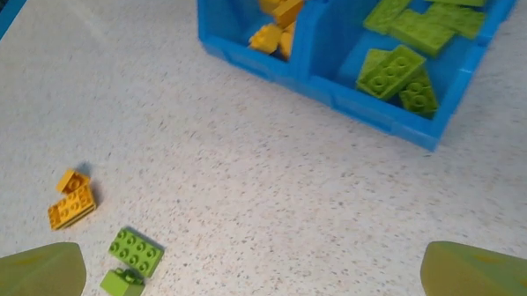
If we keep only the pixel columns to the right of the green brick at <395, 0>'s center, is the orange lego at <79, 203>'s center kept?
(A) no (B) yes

(A)

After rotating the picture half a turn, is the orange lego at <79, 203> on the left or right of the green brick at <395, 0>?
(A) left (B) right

(B)

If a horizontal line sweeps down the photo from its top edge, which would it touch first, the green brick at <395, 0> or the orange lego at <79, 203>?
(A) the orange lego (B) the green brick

(B)

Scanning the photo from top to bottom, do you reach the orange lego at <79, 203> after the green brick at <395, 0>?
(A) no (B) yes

(B)

